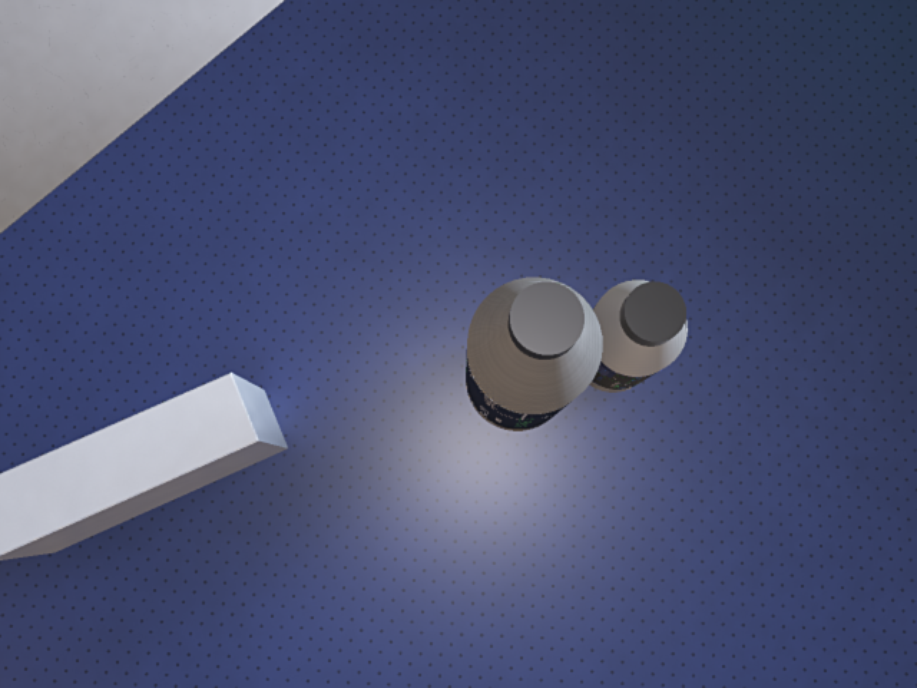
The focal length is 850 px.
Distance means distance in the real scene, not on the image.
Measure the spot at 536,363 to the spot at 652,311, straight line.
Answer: ~81 mm.
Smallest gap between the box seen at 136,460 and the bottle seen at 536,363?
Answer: ~114 mm.
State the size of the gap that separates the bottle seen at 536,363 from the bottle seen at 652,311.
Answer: ~5 mm.
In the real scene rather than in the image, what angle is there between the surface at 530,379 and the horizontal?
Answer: ~64°.
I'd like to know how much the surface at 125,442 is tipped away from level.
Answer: ~0°.
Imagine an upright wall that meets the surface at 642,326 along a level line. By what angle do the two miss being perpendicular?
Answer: ~1°.
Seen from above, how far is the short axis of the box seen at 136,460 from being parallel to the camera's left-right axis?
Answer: ~67°.
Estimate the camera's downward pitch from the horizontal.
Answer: ~80°.
